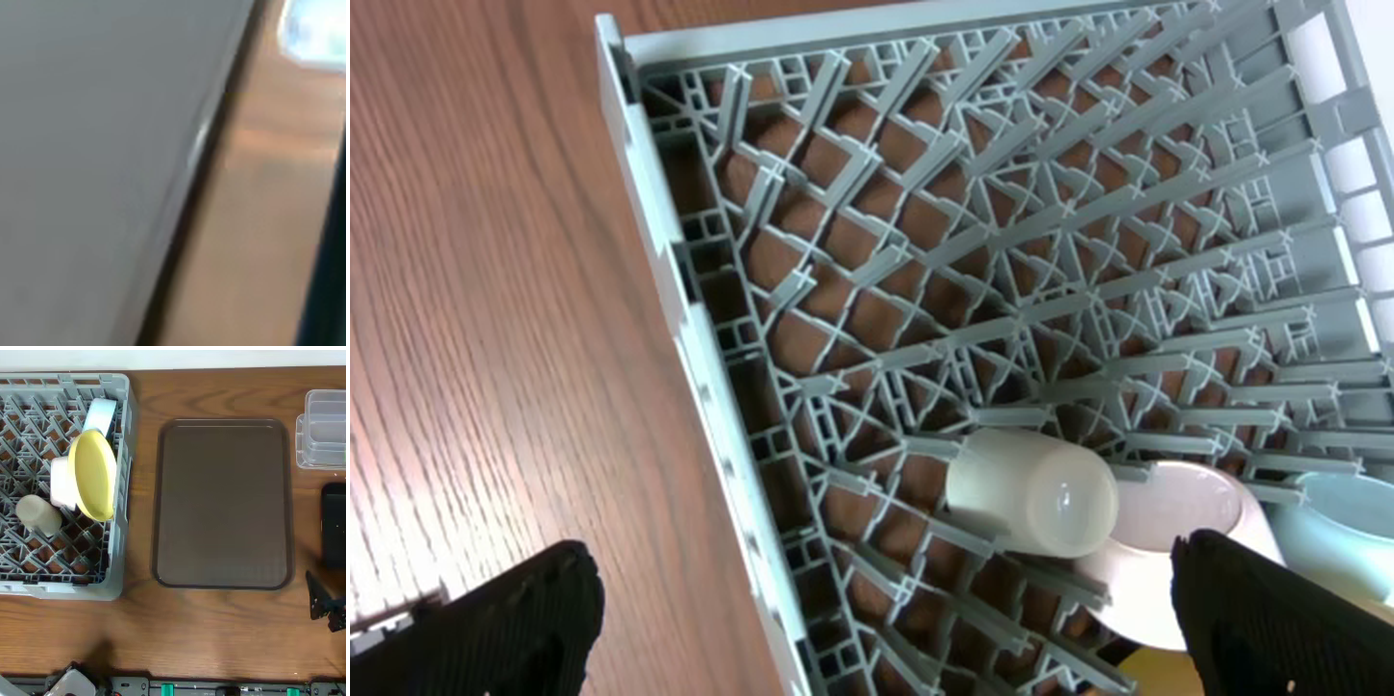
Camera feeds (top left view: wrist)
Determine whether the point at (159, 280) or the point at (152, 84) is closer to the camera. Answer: The point at (159, 280).
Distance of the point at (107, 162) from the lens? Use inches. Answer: 13.3 inches.
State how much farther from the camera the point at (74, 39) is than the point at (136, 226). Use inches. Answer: 3.8 inches.
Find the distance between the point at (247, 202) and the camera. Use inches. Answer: 12.5 inches.
